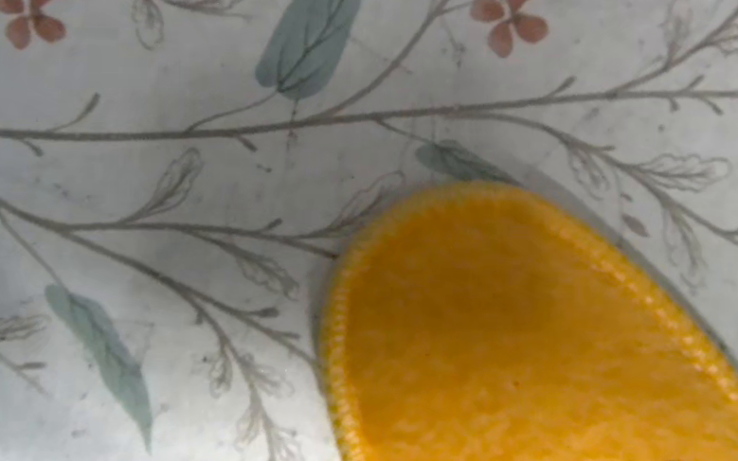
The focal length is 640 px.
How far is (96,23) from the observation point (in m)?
0.108

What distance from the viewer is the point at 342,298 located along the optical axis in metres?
0.121

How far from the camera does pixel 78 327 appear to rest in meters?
0.121

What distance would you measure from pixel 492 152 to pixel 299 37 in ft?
0.139

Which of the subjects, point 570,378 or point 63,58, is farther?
point 570,378

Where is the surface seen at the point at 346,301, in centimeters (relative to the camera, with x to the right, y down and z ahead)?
(-0.5, 1.2, 12.1)

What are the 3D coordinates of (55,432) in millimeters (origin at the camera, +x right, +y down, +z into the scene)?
(-61, 36, 126)

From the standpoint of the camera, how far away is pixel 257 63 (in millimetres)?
114

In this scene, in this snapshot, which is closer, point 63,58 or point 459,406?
point 63,58

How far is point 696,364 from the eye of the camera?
0.439 ft

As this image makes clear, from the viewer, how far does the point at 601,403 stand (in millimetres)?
133

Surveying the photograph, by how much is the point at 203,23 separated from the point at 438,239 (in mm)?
57

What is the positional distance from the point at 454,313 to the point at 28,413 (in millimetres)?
83

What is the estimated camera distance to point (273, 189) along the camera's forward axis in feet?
0.394

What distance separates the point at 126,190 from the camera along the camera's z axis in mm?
116

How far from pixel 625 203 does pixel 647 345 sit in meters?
0.026

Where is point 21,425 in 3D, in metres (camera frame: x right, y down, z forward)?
(-0.067, 0.035, 0.125)

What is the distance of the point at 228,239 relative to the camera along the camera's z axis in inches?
4.78
